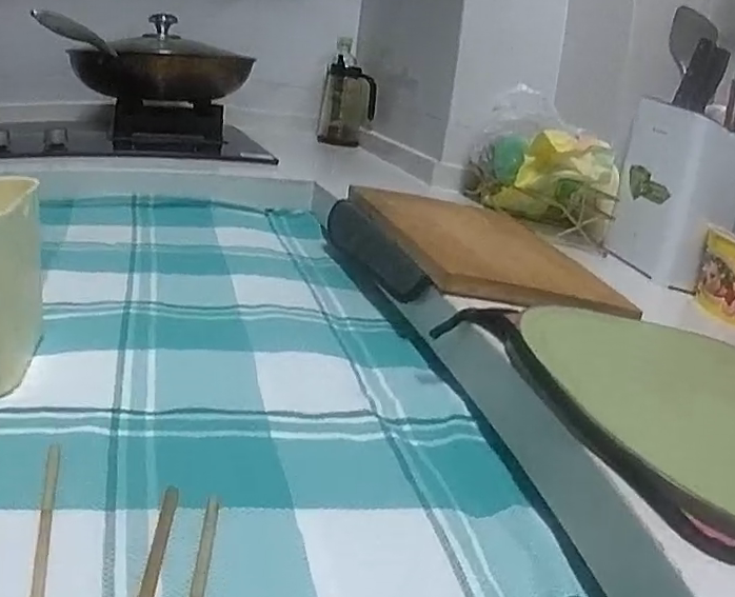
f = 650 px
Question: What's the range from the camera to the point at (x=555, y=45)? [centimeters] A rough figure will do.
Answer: 102

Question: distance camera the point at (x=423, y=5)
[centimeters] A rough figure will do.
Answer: 108

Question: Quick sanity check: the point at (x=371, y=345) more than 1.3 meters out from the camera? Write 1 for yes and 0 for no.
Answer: 0

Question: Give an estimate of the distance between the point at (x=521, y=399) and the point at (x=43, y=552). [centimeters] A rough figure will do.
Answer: 30

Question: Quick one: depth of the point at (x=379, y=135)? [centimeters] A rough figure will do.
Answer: 127

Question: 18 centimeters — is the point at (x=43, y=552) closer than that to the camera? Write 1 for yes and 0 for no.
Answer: 0

